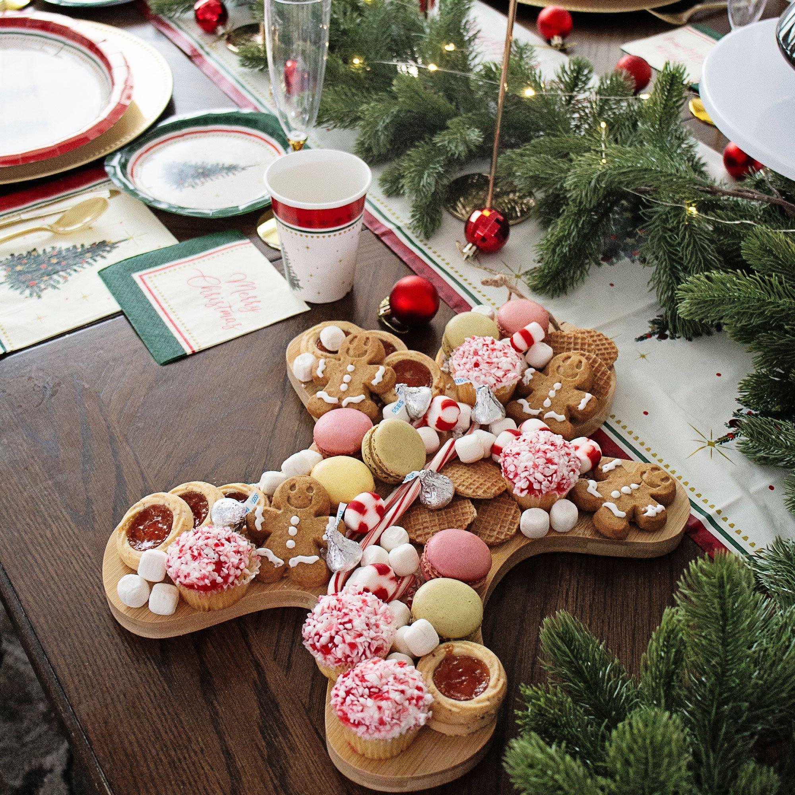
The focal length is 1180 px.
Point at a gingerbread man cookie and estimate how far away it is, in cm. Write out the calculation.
Position in the image: (295, 533)
Edges: (290, 578), (302, 474)
Apparent size = sqrt((302 - 290)^2 + (578 - 474)^2) = 105 px
Actual size: about 6.6 cm
Depth = focal length * actual size / apparent size = 1180 * 6.6 / 105 = 74.2 cm
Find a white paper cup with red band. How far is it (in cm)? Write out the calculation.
Position in the image: (318, 219)
Edges: (317, 149), (322, 302)
Apparent size = sqrt((322 - 317)^2 + (302 - 149)^2) = 153 px
Actual size: about 11.7 cm
Depth = focal length * actual size / apparent size = 1180 * 11.7 / 153 = 90.2 cm
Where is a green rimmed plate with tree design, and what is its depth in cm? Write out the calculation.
Position in the image: (202, 162)
Edges: (109, 176), (286, 149)
Apparent size = sqrt((286 - 109)^2 + (176 - 149)^2) = 179 px
Actual size: about 15.8 cm
Depth = focal length * actual size / apparent size = 1180 * 15.8 / 179 = 104.2 cm
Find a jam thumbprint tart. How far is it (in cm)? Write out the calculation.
Position in the image: (462, 686)
Edges: (460, 640), (466, 733)
Apparent size = sqrt((466 - 460)^2 + (733 - 640)^2) = 93 px
Actual size: about 5.4 cm
Depth = focal length * actual size / apparent size = 1180 * 5.4 / 93 = 68.5 cm
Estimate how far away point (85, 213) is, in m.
0.990
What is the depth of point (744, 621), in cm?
59.5
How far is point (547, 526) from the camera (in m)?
0.761
